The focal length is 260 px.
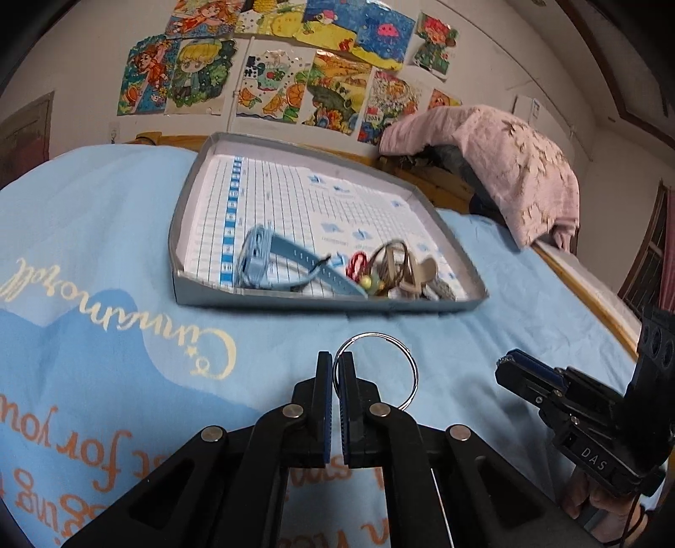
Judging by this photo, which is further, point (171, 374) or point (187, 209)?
point (187, 209)

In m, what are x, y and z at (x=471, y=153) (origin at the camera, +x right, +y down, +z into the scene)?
(0.372, -0.380, 0.556)

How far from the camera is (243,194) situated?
0.254 metres

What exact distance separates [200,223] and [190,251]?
35mm

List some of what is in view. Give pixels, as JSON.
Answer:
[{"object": "large silver split ring", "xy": [376, 367]}]

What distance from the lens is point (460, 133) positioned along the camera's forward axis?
0.546 meters

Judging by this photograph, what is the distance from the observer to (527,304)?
0.992 feet

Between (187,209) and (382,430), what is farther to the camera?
(187,209)

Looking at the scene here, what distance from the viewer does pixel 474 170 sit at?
56.0cm

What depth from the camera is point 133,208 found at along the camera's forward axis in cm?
17.1

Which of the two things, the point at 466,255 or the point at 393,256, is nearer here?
the point at 393,256

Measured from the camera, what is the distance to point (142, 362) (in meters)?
0.115

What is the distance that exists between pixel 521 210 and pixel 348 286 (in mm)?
490

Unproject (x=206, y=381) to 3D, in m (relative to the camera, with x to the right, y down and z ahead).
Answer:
(-0.073, 0.050, 0.131)

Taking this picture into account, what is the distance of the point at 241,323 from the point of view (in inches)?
6.83

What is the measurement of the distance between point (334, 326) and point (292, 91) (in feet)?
3.487

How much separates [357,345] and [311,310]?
45mm

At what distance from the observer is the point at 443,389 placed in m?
0.180
